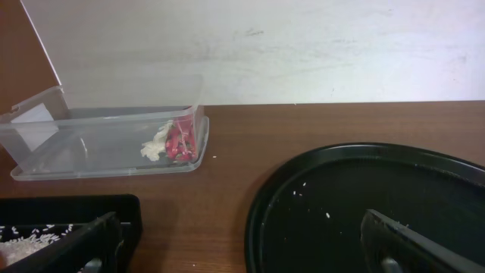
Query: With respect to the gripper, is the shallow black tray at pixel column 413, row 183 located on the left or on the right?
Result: Right
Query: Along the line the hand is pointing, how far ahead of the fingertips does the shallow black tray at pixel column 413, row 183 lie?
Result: ~21.3 cm
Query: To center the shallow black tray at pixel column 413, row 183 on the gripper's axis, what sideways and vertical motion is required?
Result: 24.2 cm to the right, 13.9 cm down
